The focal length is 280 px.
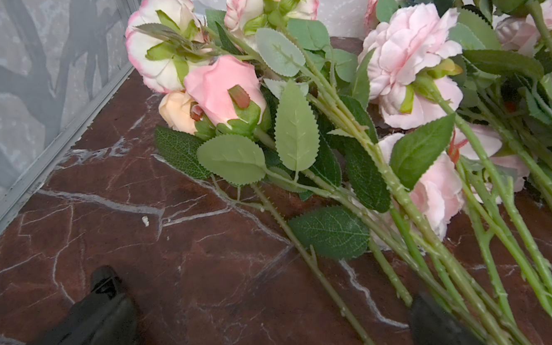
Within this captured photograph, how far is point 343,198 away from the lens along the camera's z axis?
166 millimetres

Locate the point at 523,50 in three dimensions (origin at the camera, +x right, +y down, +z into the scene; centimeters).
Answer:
(19.1, -8.9, 21.3)

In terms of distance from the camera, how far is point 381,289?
179 mm

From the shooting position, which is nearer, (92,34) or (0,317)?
(0,317)

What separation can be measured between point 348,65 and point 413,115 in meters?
0.059

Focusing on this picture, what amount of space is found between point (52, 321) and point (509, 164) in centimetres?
30.4

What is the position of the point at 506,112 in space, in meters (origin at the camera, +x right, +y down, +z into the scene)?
(0.165, -0.041, 0.200)

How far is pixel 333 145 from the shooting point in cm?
18.5

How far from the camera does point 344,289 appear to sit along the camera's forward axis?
17.9 cm

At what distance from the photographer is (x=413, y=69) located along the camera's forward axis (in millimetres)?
168

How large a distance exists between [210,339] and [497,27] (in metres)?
0.303

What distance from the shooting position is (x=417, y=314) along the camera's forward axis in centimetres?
9.3

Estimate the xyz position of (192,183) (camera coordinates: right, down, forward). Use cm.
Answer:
(-6.8, 0.7, 22.7)

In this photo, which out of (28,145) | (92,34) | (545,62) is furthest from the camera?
(92,34)

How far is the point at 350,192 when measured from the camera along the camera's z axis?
188 millimetres

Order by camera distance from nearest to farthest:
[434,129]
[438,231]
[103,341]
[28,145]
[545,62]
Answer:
[103,341], [434,129], [438,231], [545,62], [28,145]

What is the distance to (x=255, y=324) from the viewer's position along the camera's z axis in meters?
0.168

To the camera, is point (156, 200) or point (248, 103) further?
point (156, 200)

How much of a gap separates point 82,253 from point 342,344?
0.574 feet

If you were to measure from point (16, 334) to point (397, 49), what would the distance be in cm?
27.6

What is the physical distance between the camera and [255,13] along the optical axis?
208 millimetres

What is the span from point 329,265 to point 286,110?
9.8 centimetres
